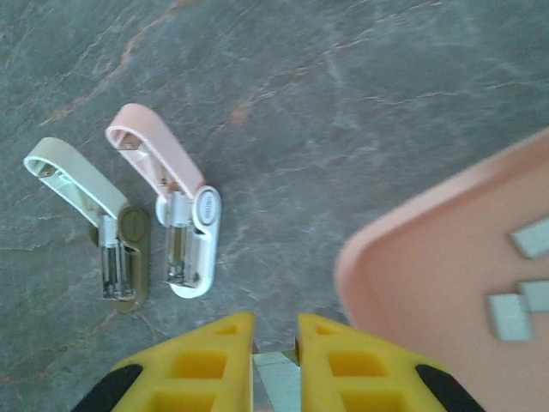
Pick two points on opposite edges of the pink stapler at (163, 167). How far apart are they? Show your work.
Actual size ≈ 10.6 cm
Edges: (137, 104), (211, 284)
Apparent size = √((211 - 137)² + (284 - 104)²) = 195 px
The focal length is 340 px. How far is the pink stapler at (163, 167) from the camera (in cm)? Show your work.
Depth = focal length · actual size / apparent size = 340 · 10.6 / 195 = 18.5 cm
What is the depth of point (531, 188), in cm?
14.5
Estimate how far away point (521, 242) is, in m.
0.141
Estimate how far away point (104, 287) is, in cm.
20.8
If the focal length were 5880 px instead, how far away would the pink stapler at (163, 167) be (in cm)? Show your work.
Depth = focal length · actual size / apparent size = 5880 · 10.6 / 195 = 319.6 cm
